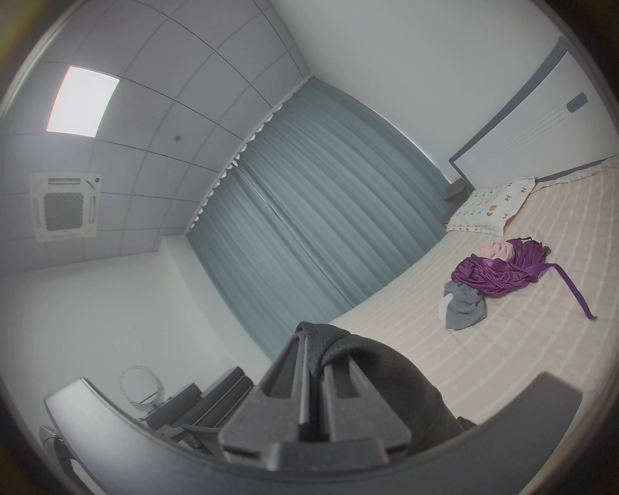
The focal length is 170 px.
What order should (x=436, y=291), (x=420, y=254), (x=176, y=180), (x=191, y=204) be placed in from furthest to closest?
(x=191, y=204) > (x=176, y=180) > (x=420, y=254) > (x=436, y=291)

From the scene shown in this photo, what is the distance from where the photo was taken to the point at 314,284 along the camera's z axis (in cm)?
194.4

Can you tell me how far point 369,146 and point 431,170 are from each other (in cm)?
71.0

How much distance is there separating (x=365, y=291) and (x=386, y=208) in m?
0.909

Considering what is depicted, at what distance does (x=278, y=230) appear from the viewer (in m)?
2.030

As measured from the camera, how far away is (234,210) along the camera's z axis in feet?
7.342

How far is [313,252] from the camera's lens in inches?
75.22

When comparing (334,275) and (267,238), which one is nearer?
(334,275)

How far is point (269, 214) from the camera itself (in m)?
2.051

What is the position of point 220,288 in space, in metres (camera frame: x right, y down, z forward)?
(-1.434, 0.660, 2.472)

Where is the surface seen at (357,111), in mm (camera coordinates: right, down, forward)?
(566, -1599, 1575)

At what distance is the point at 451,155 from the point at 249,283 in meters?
2.732

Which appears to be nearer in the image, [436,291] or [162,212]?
[436,291]

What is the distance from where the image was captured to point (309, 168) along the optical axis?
1827 millimetres

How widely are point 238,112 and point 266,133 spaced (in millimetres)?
472

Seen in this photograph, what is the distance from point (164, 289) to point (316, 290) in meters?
2.363

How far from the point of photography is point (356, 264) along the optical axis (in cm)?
176.8

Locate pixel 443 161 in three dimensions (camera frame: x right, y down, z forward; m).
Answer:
(1.283, -0.817, 1.210)

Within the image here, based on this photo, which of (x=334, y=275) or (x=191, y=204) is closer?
(x=334, y=275)

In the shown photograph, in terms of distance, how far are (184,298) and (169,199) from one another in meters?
1.474

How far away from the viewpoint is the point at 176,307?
2.055 meters

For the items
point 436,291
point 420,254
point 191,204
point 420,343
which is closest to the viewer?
point 420,343

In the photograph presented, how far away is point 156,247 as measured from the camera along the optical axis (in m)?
2.292
